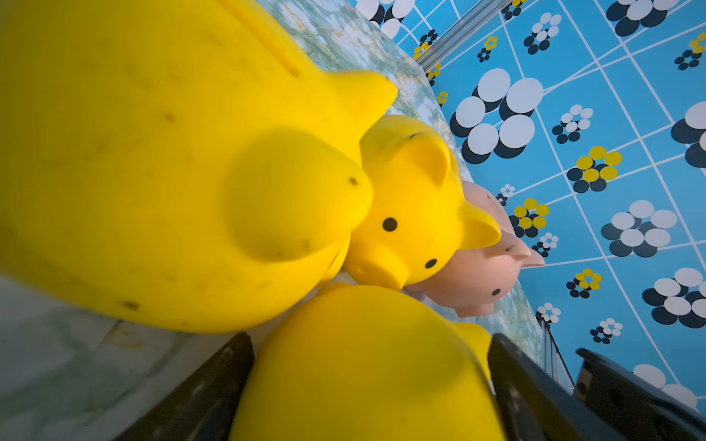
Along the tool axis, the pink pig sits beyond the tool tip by 8.9 cm.
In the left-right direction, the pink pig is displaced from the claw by 9.1 cm right.
